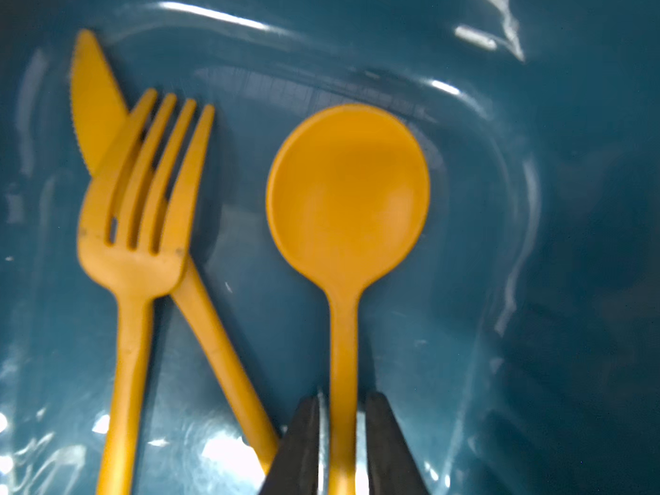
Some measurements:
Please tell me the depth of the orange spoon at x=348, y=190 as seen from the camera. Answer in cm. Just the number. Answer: 8.3
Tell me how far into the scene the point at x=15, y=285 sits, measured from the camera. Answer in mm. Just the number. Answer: 84
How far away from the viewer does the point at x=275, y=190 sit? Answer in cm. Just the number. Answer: 8.0
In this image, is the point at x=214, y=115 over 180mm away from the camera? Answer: No.
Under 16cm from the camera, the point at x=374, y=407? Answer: Yes.
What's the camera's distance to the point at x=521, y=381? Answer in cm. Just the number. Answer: 8.8
